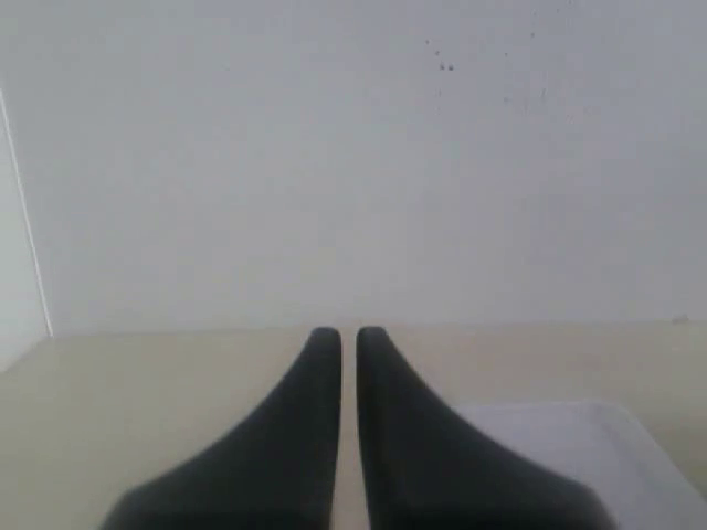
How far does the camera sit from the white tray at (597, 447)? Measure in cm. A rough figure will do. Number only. 45
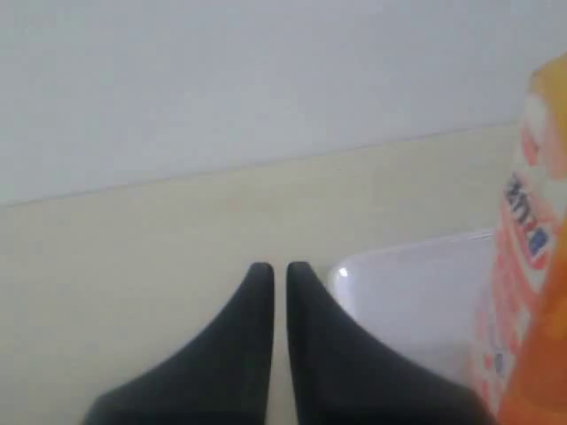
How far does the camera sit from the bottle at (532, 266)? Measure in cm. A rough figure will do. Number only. 18
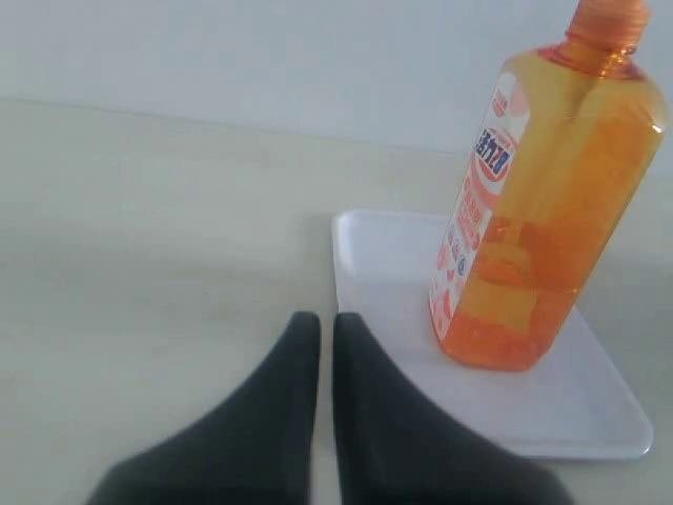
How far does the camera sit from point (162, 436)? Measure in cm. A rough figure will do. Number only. 29
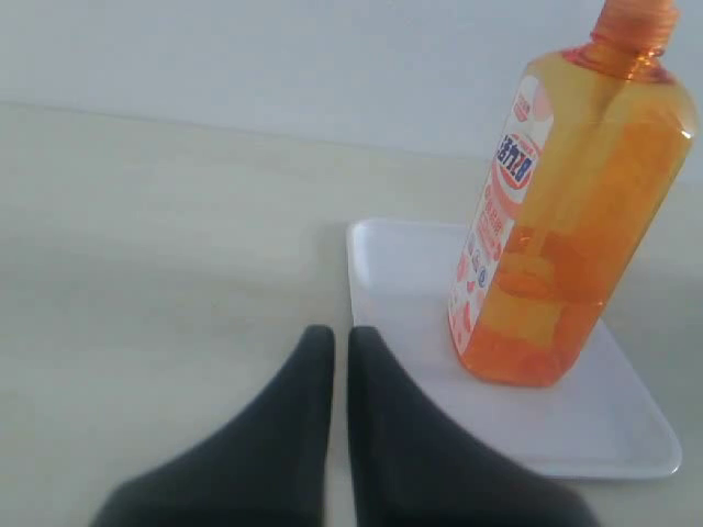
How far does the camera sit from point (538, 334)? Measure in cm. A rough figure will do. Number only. 35
